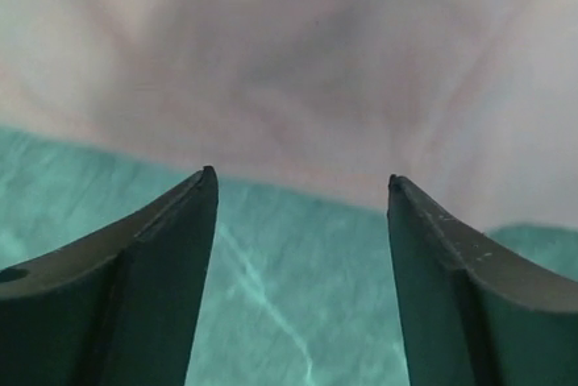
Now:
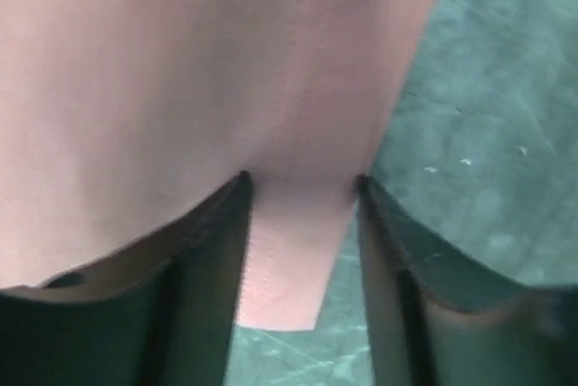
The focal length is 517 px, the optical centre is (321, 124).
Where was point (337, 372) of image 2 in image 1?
hidden
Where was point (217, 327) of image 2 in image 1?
on the gripper
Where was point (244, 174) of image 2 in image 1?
on the gripper
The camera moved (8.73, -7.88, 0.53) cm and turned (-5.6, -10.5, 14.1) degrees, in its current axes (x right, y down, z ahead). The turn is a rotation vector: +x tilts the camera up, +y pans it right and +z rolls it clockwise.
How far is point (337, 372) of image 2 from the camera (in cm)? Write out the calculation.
Match in image 1: hidden, so can't triangulate
Depth: about 19.8 cm
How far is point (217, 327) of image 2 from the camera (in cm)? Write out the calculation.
Match in image 1: it moves with the camera, so can't triangulate
Depth: about 10.6 cm
